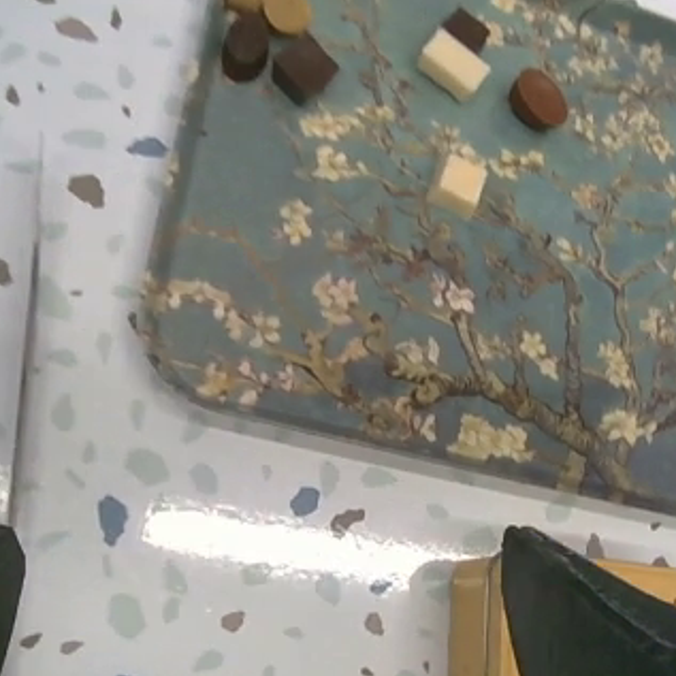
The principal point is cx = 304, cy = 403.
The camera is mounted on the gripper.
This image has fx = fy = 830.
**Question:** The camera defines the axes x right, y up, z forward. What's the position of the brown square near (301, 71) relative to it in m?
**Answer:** (-0.001, 0.169, 0.424)

